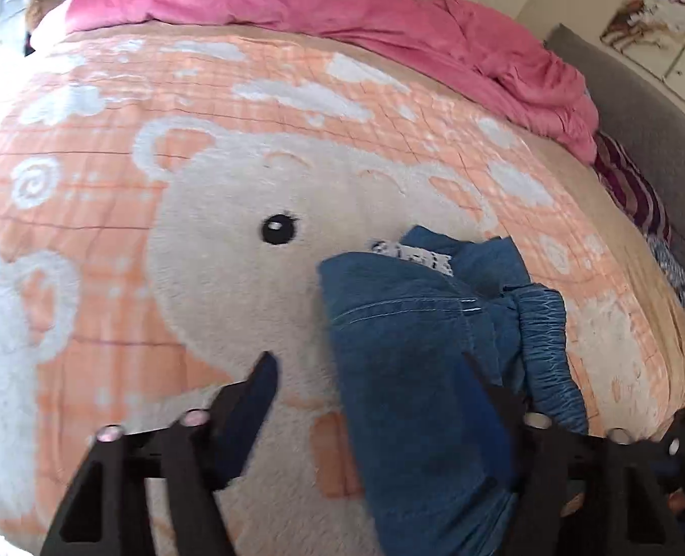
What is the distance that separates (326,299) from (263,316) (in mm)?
40

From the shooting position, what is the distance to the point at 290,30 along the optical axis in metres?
0.551

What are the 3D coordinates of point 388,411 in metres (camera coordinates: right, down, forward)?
(0.020, 0.059, 0.129)

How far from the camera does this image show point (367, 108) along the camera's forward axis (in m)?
0.368

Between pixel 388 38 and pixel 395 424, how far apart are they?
795mm

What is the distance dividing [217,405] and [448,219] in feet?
0.881

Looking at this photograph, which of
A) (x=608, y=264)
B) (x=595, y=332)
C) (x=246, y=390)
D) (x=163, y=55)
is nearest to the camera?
(x=246, y=390)

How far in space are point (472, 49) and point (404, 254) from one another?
79.2cm

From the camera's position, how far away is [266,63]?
0.377 m

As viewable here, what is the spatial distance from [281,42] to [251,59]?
86mm

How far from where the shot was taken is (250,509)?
115mm

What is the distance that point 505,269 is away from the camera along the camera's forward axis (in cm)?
22.9

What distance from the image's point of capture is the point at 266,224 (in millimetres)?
215

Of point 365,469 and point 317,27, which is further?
point 317,27

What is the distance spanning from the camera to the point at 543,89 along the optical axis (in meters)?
0.618

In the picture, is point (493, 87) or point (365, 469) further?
point (493, 87)

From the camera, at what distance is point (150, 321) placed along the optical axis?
14.8 centimetres

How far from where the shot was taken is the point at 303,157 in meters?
0.271

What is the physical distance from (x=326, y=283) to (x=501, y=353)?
0.103 m

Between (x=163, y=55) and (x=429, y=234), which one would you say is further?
(x=163, y=55)

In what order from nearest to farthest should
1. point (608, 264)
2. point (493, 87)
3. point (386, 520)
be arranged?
1. point (386, 520)
2. point (608, 264)
3. point (493, 87)

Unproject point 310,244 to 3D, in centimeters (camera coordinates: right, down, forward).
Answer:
(-2.3, -2.4, 21.8)

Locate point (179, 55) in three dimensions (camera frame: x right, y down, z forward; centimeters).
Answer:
(-25.1, -33.0, 33.0)
